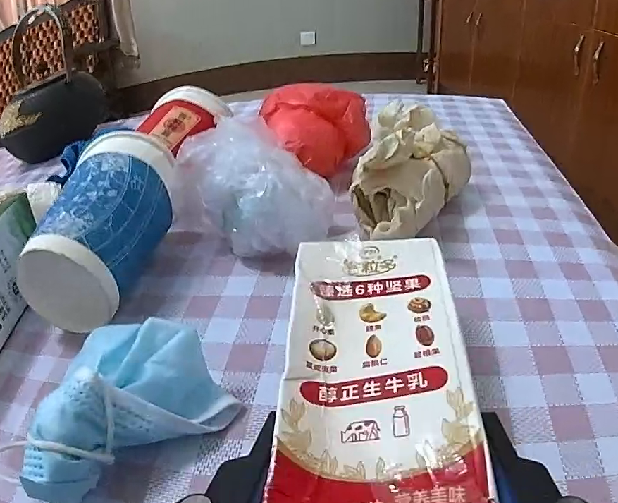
Operator: Compare the depth of the red milk carton seen at (382, 382) and point (43, 247). Which is farther?
Robot: point (43, 247)
Operator: Depth check: is point (153, 215) in front of point (367, 23) from the camera's point of view?
Robot: yep
Operator: Say the depth of point (443, 388).
Robot: 9.9cm
